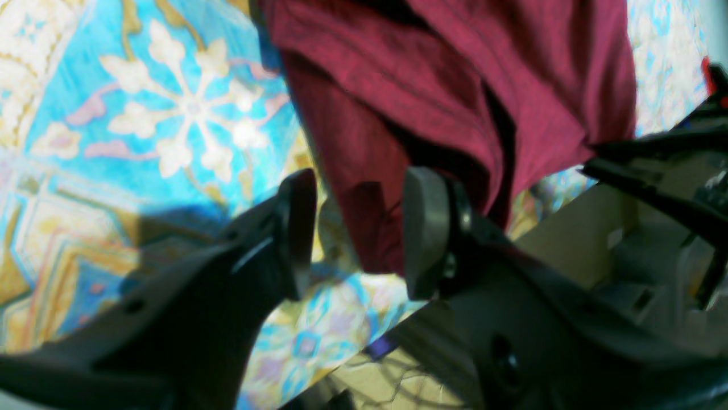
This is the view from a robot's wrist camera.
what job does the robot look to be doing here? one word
Folding

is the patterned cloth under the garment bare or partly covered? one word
Covered

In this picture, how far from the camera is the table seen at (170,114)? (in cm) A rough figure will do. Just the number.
13

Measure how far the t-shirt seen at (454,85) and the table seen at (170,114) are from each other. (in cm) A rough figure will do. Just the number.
14

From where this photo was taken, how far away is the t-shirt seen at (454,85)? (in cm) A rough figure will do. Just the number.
17

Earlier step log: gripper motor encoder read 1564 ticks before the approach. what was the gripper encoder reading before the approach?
1564 ticks

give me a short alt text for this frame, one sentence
Dark gripper fingers reach toward a maroon cloth lying on a blue and yellow patterned cover.

